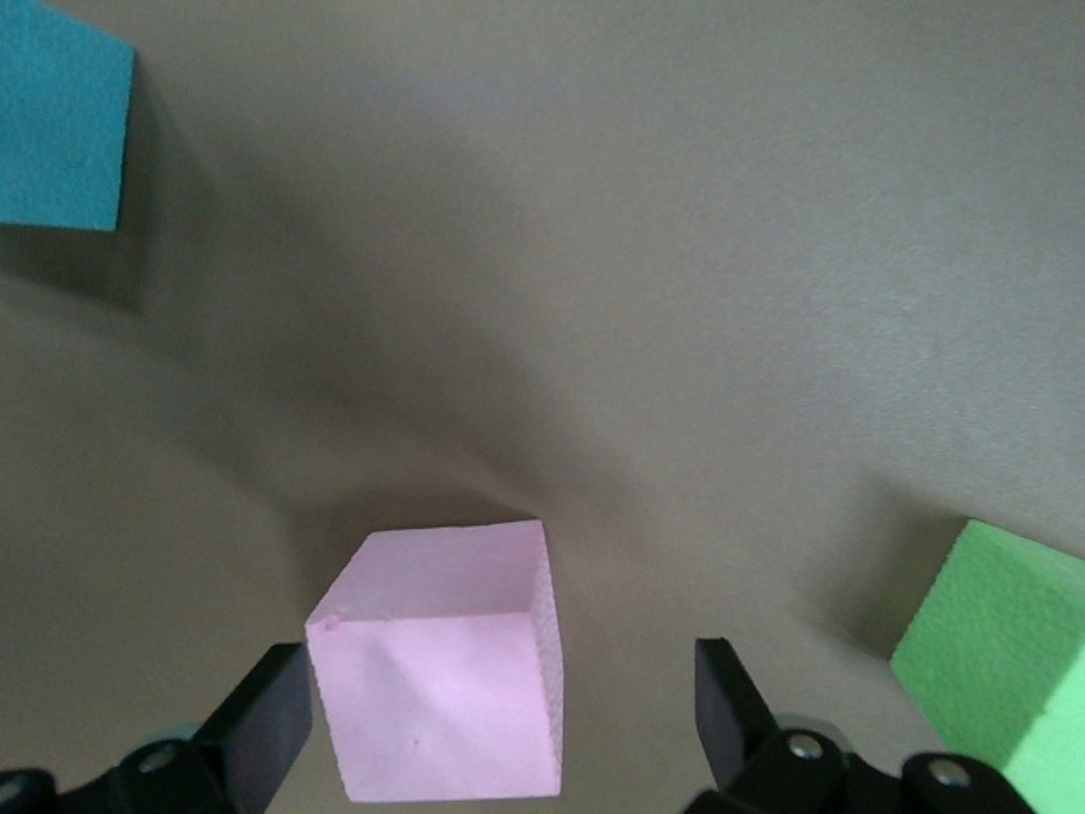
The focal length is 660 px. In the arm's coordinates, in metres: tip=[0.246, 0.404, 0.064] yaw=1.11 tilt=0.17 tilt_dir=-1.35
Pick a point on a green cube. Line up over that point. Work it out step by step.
Green cube: pixel (999, 662)
Spot straight below the gripper: (508, 630)
Offset right in the image ≈ 0.131 m
Offset up in the image ≈ -0.014 m
Image right, in the arm's axes = (cos(yaw), sin(yaw)) = (cos(1.11), sin(1.11)) = (0.445, 0.896)
Image up, in the arm's axes = (-sin(yaw), cos(yaw)) = (-0.896, 0.445)
Move = offset right × image right + offset up × image up = 0.131 × (0.445, 0.896) + (-0.014) × (-0.896, 0.445) = (0.071, 0.111) m
New position = tip + move = (0.246, 0.404) + (0.071, 0.111) = (0.317, 0.515) m
Length of the move = √(0.071² + 0.111²) = 0.132 m
Already lined up (within 0.02 m)? 0.132 ≥ 0.02, so no
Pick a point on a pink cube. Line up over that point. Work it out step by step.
Pink cube: pixel (446, 662)
Spot straight below the gripper: (508, 630)
Offset right in the image ≈ -0.017 m
Offset up in the image ≈ -0.010 m
Image right, in the arm's axes = (cos(yaw), sin(yaw)) = (cos(1.11), sin(1.11)) = (0.445, 0.896)
Image up, in the arm's axes = (-sin(yaw), cos(yaw)) = (-0.896, 0.445)
Move = offset right × image right + offset up × image up = -0.017 × (0.445, 0.896) + (-0.010) × (-0.896, 0.445) = (0.001, -0.020) m
New position = tip + move = (0.246, 0.404) + (0.001, -0.020) = (0.247, 0.384) m
Length of the move = √(0.001² + (-0.020)²) = 0.02002 m
Already lined up (within 0.02 m)? 0.02002 ≥ 0.02, so no
